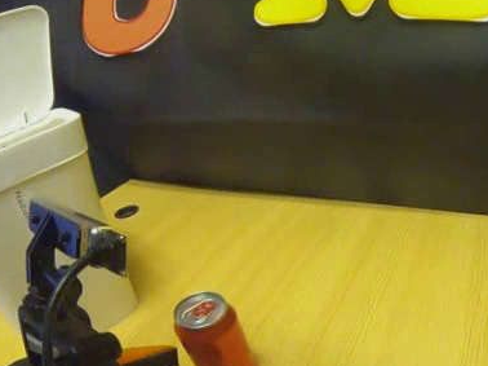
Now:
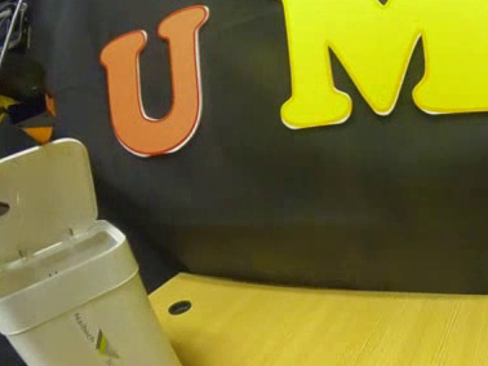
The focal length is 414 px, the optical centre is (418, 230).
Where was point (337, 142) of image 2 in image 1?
[306, 42]
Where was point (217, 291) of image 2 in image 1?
[166, 196]
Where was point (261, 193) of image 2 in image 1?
[222, 94]
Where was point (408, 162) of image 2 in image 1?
[375, 66]
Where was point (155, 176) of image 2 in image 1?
[117, 76]
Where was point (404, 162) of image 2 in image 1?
[371, 66]
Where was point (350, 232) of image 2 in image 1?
[307, 137]
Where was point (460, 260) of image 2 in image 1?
[415, 173]
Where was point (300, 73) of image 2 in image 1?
out of view
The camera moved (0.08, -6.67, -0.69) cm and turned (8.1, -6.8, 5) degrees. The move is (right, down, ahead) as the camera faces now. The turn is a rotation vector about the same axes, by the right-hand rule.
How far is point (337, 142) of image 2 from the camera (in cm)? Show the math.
Match in image 1: (306, 42)
Lens distortion: too large to triangulate
Depth by eye ≈ 59.1 cm
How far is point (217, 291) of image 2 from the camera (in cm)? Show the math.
Match in image 1: (166, 196)
Lens distortion: too large to triangulate
Depth by eye ≈ 79.2 cm
